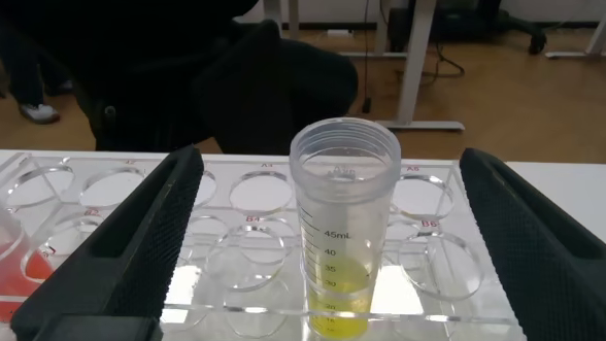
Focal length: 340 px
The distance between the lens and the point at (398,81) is 204.1 centimetres.
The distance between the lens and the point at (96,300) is 7.7 centimetres.
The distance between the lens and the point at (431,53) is 238.4 centimetres.
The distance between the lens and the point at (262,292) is 18.6 centimetres.
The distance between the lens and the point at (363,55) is 238.9 centimetres.
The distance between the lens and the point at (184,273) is 19.6 centimetres.
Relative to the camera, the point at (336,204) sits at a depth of 8.9 centimetres.
